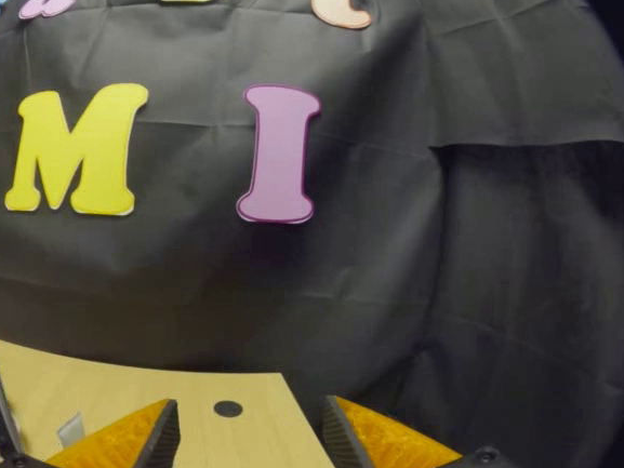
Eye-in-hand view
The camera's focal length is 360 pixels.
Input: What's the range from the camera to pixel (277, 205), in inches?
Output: Close to 29.6 in.
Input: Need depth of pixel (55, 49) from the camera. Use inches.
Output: Around 24.6 in.
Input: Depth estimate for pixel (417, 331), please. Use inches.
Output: It's about 35.9 in away.
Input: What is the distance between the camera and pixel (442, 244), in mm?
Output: I'd say 916 mm.
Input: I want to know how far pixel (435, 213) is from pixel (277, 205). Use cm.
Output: approx 43.2 cm
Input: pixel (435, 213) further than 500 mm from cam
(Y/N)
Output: Y
